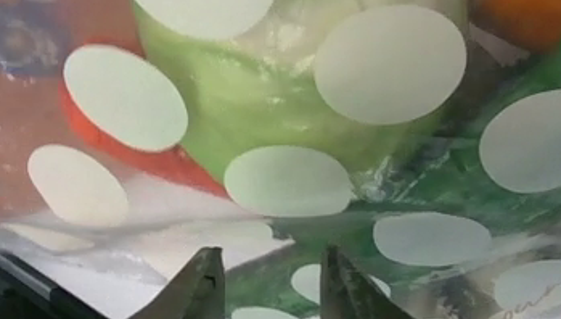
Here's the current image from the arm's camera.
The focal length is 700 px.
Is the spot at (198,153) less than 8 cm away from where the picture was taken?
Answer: No.
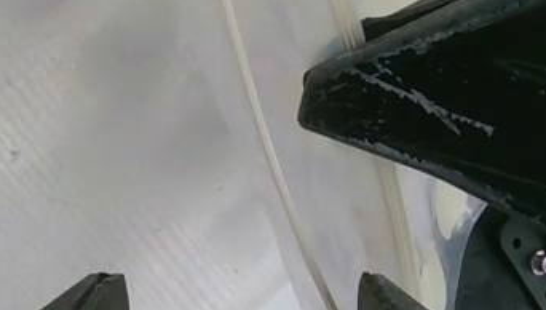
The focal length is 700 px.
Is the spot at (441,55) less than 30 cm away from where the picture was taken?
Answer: Yes.
